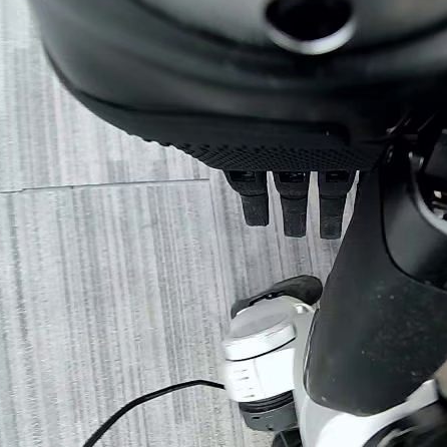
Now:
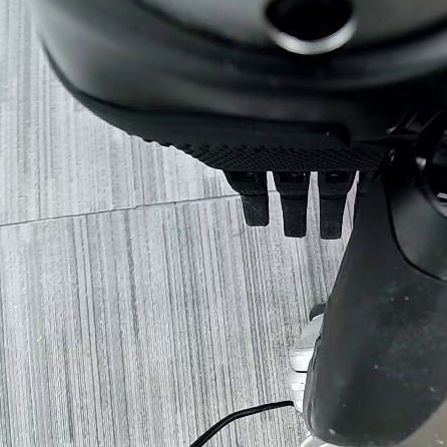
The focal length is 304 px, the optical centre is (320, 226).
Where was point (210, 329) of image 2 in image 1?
[117, 328]
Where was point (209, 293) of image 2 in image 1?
[115, 289]
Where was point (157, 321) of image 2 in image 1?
[50, 321]
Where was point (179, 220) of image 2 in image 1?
[78, 207]
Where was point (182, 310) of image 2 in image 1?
[82, 308]
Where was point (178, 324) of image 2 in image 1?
[77, 324]
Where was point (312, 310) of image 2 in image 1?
[233, 305]
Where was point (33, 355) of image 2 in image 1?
out of view
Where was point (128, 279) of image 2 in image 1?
[13, 273]
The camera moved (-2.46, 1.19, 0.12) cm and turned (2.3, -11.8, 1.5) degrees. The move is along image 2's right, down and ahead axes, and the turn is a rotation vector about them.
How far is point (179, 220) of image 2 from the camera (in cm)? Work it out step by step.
In image 1: (78, 207)
Lens distortion: small
With the camera's turn undone = (78, 207) rotated by (-2.3, 11.8, -1.5) degrees = (167, 226)
Shift in x = 167 − 179 = -12 px
Pixels from centre = 167 − 320 = -153 px
Depth = (focal length × move right − pixels from centre × move ahead) ÷ shift = (304 × (-2.46) − (-153) × 0.12) ÷ (-12) = (-747.84 − (-18.36)) ÷ (-12) = -729.48 ÷ (-12) = 60.8 cm
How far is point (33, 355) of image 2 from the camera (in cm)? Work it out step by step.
In image 1: out of view, so can't triangulate
Depth ≈ 57.2 cm
